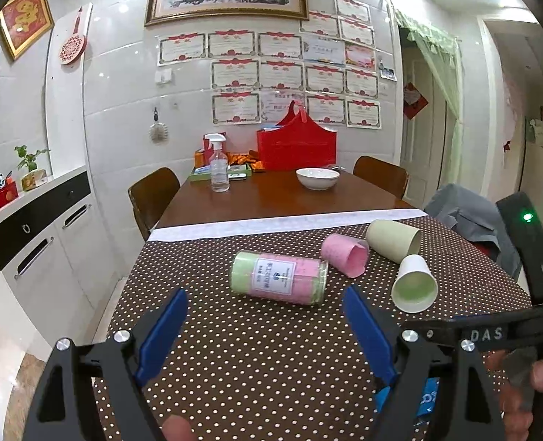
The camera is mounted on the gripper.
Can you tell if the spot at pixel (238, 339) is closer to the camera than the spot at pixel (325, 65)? Yes.
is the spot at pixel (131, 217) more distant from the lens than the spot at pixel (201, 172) Yes.
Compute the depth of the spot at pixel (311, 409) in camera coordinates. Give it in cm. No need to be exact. 17 cm.
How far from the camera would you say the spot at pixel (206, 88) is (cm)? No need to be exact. 108 cm.
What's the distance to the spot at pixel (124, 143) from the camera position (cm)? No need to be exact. 108 cm.
